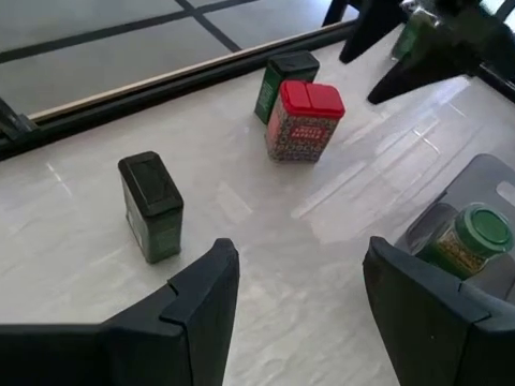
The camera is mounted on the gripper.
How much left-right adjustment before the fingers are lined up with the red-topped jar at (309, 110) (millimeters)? Right 31 mm
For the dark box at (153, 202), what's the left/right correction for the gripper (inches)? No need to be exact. Left 4 in
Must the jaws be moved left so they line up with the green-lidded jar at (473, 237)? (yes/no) No
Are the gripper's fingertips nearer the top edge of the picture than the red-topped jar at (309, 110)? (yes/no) No
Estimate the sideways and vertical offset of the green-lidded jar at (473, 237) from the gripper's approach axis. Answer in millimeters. Right 146 mm; down 64 mm
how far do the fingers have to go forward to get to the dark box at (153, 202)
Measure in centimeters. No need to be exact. 13 cm
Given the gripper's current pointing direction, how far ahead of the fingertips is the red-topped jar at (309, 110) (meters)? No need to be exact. 0.27 m
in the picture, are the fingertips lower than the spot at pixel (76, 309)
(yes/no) No
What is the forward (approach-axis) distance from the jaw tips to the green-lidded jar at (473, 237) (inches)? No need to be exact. 6 in
